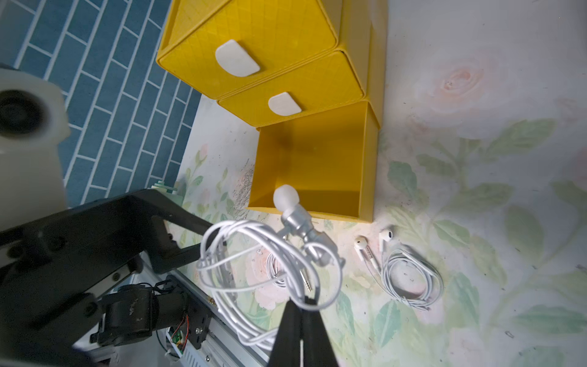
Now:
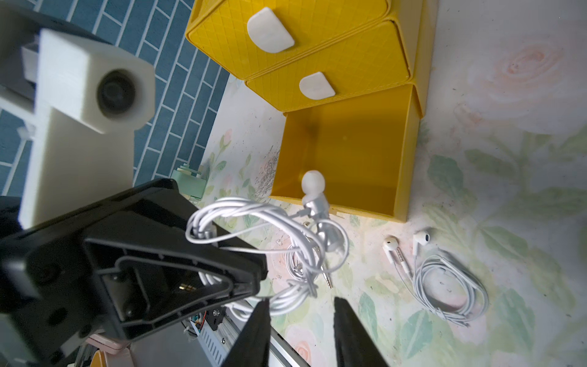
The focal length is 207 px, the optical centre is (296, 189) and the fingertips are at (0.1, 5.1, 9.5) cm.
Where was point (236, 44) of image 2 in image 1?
[206, 68]
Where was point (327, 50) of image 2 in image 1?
[290, 74]
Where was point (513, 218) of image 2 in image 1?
[457, 211]
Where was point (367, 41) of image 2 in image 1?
[323, 67]
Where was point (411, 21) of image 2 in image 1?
[359, 49]
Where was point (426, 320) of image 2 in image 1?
[395, 309]
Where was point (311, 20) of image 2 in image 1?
[273, 50]
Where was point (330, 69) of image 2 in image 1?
[295, 90]
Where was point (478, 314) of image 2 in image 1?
[436, 297]
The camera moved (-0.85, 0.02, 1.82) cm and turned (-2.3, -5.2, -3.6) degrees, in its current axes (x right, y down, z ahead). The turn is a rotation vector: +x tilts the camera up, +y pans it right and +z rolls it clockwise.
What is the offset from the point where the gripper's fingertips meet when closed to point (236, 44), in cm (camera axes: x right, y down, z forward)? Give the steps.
Same point in image 1: (206, 68)
Lens distortion: small
Without the rotation = (206, 68) rotated by (2.3, 5.2, 3.6) degrees = (233, 56)
Parallax in y = 56 − 44 = 12 px
Pixels from centre = 56 − 189 = -133 px
Depth = (focal length × move down − pixels from centre × move ahead) / parallax = (207 × 0.02 − (-133) × 1.82) / 12 = (4.14 − (-242.06)) / 12 = 246.2 / 12 = 20.5 cm
Right of the camera ≈ -5.9 cm
Down from the camera ≈ -13.5 cm
Offset = (right, down, depth) − fingertips = (-5.9, -13.5, 20.5) − (0.1, 5.1, 9.5) = (-6.0, -18.6, 11.0) cm
Between the fingers? no
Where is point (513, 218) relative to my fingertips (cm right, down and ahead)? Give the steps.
Same point in image 1: (457, 211)
Lens distortion: small
Without the rotation = (457, 211) rotated by (2.3, 5.2, 3.6) degrees = (487, 215)
Parallax in x = 487 − 513 = -26 px
Pixels from centre = 487 − 296 = 191 px
Depth = (focal length × move right − pixels from centre × move ahead) / parallax = (207 × (-0.85) − 191 × 1.82) / (-26) = (-175.95 − 347.62) / (-26) = -523.57 / (-26) = 20.1 cm
Right of the camera ≈ 21.2 cm
Down from the camera ≈ 2.5 cm
Offset = (right, down, depth) − fingertips = (21.2, 2.5, 20.1) − (0.1, 5.1, 9.5) = (21.1, -2.6, 10.6) cm
Between the fingers? no
